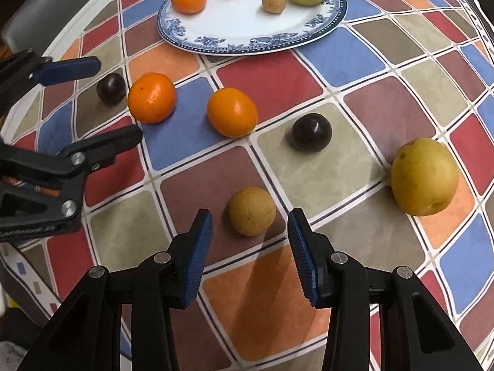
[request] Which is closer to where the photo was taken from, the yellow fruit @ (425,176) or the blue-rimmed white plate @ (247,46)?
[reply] yellow fruit
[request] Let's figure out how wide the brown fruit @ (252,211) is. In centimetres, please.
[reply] 2.7
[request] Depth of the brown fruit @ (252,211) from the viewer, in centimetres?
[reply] 12.1
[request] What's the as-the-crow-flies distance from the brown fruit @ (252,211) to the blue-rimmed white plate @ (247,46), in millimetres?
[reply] 136
